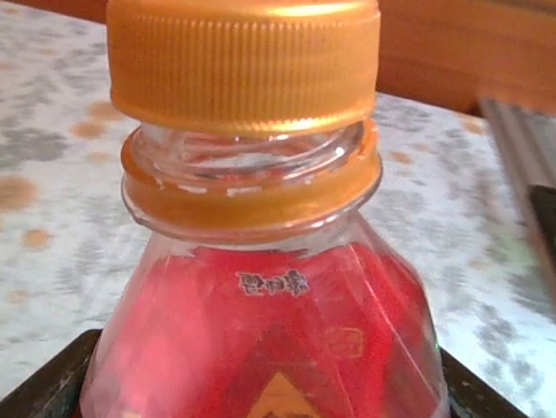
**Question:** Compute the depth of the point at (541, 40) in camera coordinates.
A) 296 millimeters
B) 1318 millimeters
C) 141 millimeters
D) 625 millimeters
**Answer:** D

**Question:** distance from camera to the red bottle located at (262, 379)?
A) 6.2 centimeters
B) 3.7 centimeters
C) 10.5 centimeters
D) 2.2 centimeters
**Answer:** A

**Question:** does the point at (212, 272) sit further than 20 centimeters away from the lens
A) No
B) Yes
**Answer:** A

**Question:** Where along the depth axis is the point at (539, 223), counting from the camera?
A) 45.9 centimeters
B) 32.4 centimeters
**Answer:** A

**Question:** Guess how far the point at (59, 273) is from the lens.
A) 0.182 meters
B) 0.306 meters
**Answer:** B

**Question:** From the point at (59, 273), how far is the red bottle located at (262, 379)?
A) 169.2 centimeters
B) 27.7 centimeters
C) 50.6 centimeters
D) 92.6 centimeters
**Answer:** B

